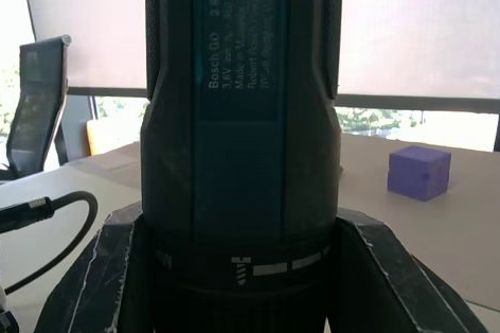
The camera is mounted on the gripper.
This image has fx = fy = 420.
Find the true width of the block near (x=418, y=175).
(A) 6.9cm
(B) 12.7cm
(C) 43.8cm
(D) 23.6cm
Answer: A
So how far away from us is the block near (x=418, y=175) in this picture?
(A) 113.0cm
(B) 47.4cm
(C) 30.7cm
(D) 73.2cm
Answer: B
